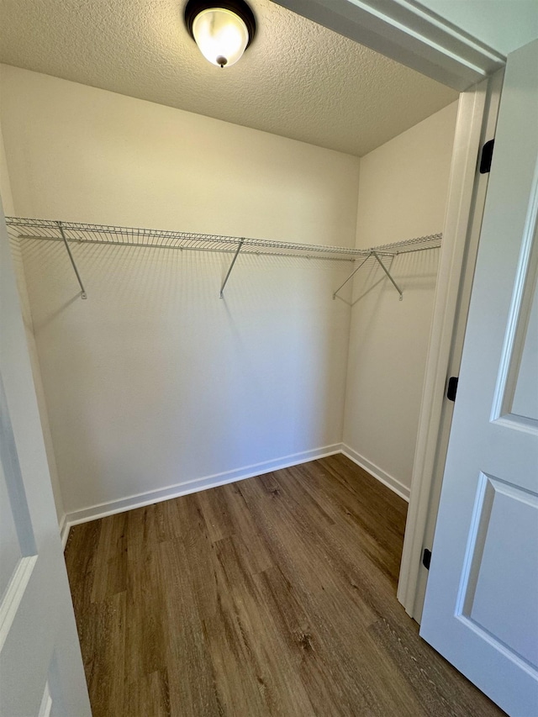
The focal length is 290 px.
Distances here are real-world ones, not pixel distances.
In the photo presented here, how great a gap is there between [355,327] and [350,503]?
1367 millimetres

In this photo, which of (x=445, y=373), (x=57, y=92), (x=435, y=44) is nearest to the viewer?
(x=435, y=44)

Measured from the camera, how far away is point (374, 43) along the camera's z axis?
774mm

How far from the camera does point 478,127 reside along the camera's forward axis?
933 mm

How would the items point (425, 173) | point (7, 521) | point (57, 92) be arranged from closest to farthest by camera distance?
1. point (7, 521)
2. point (57, 92)
3. point (425, 173)

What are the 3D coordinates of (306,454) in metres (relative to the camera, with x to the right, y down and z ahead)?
(0.33, 0.85, 2.56)

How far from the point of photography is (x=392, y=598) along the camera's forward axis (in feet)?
4.63

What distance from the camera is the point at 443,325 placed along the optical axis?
1.08 meters

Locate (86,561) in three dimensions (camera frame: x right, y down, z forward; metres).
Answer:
(-1.01, 1.12, 1.59)

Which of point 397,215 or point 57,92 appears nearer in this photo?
point 57,92

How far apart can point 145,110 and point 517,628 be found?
111 inches

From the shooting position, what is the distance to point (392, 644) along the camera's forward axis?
1226mm

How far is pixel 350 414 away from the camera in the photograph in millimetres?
2594

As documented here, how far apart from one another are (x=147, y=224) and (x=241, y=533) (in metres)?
1.97

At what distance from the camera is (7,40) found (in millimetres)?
1225

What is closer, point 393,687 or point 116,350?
point 393,687

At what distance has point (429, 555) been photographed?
123cm

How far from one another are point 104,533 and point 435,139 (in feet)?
10.2

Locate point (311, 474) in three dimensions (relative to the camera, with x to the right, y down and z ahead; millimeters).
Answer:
(350, 956, 2381)

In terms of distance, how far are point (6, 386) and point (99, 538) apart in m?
1.74

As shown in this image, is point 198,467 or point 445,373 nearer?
point 445,373

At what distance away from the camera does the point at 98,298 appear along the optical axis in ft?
5.56

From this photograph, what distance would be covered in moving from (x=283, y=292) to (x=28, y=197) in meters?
1.55
